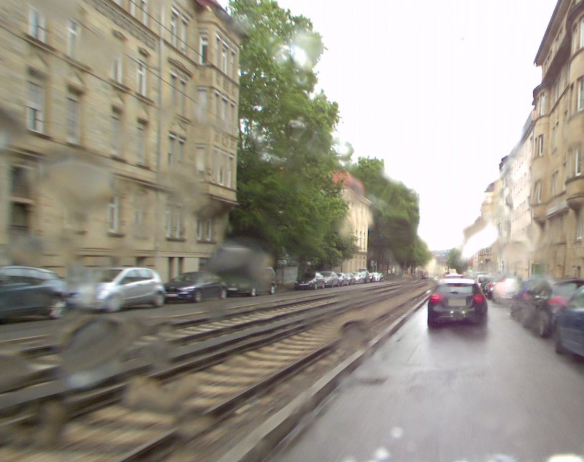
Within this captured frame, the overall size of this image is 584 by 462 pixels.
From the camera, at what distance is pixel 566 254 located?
27118 mm

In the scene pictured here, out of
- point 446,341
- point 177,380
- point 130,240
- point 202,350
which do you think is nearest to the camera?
point 177,380

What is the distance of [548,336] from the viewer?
10831 millimetres

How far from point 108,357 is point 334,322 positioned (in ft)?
26.8

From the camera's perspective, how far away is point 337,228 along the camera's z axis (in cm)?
5486

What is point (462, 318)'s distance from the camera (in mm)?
13072

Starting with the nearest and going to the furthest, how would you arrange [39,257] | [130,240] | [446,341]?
1. [446,341]
2. [39,257]
3. [130,240]

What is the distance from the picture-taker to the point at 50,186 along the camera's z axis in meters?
24.3

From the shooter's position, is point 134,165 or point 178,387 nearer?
point 178,387

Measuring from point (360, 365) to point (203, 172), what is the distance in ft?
89.5

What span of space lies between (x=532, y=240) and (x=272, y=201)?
2236 centimetres

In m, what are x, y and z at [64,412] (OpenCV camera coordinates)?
(-2.18, 1.85, 5.97)

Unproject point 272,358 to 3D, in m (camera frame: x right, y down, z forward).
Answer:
(-0.26, 2.31, 9.61)

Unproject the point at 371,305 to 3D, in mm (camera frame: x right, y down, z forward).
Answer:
(3726, 3366, 23017)

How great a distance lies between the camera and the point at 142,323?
46.2ft

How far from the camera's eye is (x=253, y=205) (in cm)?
3927

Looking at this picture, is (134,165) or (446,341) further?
(134,165)

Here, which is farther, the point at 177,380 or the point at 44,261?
the point at 44,261

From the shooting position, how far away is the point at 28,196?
23.8 m

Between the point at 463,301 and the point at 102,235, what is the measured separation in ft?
62.6

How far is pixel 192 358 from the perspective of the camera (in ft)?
31.0

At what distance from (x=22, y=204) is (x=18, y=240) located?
1.36 meters

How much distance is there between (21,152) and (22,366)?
50.5ft
